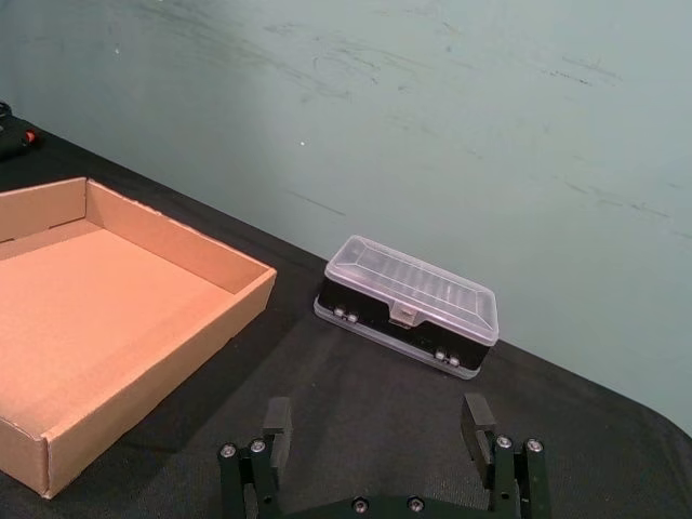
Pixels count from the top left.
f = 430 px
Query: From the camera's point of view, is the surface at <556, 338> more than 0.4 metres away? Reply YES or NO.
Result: YES.
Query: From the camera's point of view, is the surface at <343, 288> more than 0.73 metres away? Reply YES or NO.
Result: NO.
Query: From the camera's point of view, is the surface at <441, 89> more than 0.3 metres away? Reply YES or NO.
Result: YES.
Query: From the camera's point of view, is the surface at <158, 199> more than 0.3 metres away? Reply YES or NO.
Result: YES.
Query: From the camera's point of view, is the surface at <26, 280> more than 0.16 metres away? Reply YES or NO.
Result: YES.
